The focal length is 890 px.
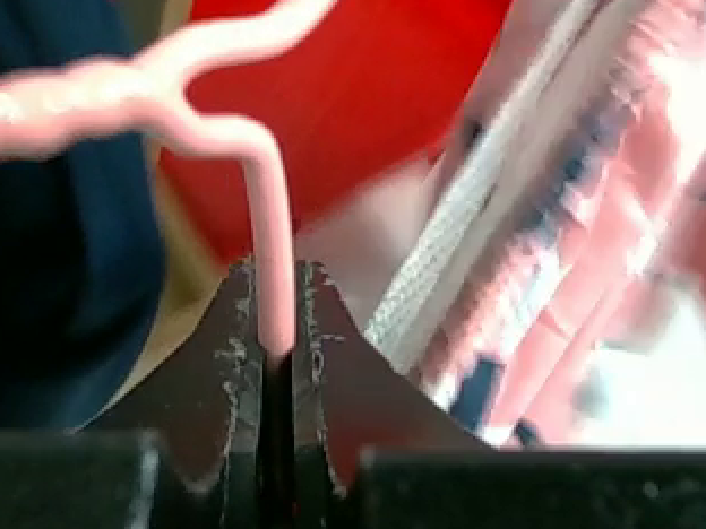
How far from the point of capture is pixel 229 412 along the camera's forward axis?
0.284 ft

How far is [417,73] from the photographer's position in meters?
0.810

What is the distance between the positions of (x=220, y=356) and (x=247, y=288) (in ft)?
0.103

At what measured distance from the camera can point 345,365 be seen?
100mm

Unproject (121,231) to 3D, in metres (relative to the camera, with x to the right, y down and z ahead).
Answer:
(-0.055, -0.008, 0.205)

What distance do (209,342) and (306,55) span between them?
70.1 centimetres

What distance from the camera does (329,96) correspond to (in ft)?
2.502

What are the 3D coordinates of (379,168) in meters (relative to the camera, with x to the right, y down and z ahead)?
(0.021, -0.082, 0.736)

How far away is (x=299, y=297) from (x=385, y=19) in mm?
753

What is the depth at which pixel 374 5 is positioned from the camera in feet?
2.763

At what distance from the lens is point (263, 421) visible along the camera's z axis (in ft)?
0.297

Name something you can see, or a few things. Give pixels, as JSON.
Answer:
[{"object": "pink wire hanger", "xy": [96, 96]}]

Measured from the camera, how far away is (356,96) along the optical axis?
2.533 feet

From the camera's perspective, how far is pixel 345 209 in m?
0.673

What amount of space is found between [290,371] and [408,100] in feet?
2.328
